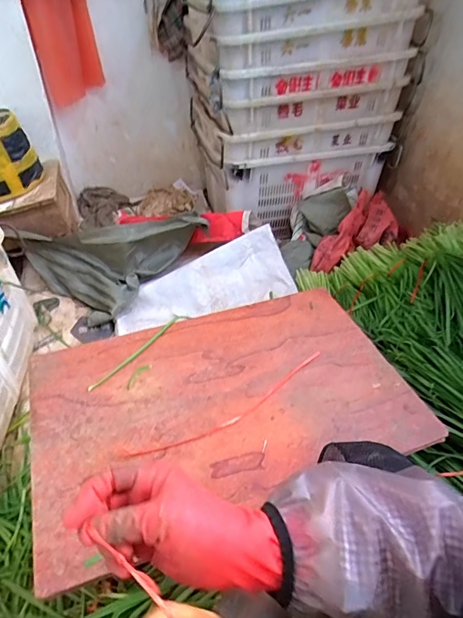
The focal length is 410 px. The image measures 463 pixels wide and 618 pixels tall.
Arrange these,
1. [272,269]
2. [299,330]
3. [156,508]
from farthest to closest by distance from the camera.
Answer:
[272,269] → [299,330] → [156,508]

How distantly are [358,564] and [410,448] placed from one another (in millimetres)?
356

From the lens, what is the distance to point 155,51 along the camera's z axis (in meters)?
1.692

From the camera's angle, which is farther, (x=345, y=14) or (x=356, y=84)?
(x=356, y=84)

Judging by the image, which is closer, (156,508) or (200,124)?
(156,508)

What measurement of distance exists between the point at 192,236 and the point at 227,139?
359 millimetres

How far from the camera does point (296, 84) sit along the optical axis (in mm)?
1455

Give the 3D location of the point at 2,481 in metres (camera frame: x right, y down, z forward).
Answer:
(-0.535, 0.403, 0.959)

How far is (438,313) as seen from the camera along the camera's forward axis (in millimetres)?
1124

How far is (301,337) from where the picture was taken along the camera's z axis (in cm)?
79.3

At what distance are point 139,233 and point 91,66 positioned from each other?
76.6 centimetres

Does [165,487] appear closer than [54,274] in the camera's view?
Yes

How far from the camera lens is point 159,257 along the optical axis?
59.94 inches

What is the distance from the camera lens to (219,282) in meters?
1.402

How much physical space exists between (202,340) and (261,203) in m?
1.007

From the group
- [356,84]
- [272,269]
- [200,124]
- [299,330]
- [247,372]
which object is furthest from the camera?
[200,124]

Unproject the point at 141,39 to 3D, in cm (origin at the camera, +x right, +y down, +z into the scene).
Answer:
(-35.6, -106.7, 162.8)

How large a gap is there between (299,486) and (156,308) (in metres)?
1.096

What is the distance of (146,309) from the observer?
1.377 meters

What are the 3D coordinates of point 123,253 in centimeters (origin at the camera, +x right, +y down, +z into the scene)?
(-37.5, -19.2, 142.4)

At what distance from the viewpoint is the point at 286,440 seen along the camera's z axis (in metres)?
0.623

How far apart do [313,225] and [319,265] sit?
0.609 feet

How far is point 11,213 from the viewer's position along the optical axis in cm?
138.3
